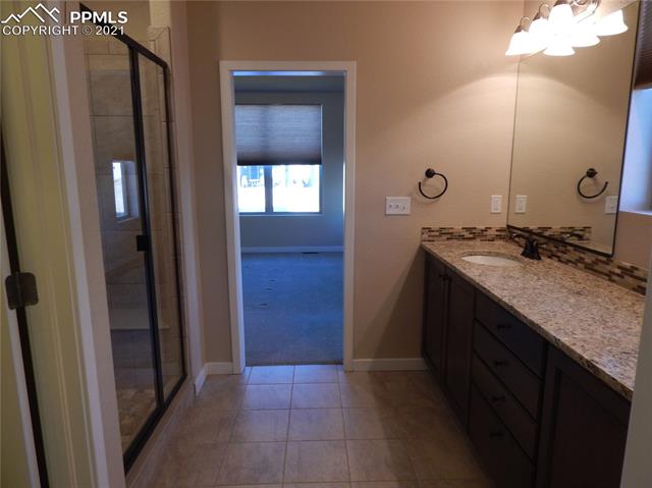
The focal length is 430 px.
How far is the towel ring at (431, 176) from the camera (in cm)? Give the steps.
Edge pixels: (441, 172), (425, 199)
True span: about 19.9 cm
Apparent span = sqrt((441 - 425)^2 + (199 - 172)^2) = 31 px
Depth = focal length * true span / apparent span = 430 * 19.9 / 31 = 276.0 cm
